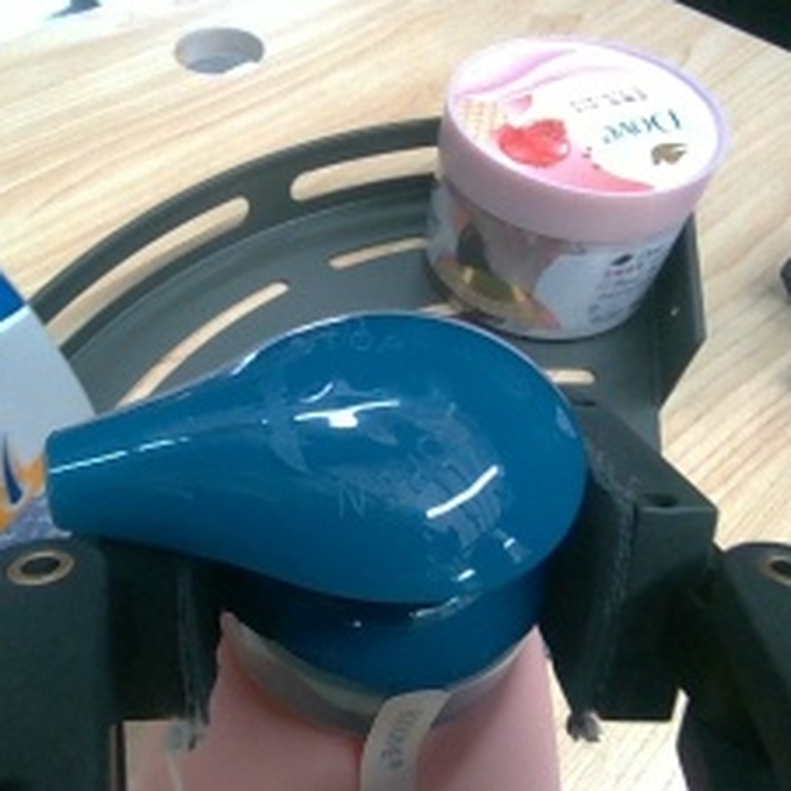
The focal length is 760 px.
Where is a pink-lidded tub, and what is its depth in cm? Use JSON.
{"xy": [582, 127], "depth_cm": 25.6}
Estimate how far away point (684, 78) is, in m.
0.275
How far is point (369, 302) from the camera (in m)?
0.304
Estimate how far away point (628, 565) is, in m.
0.074
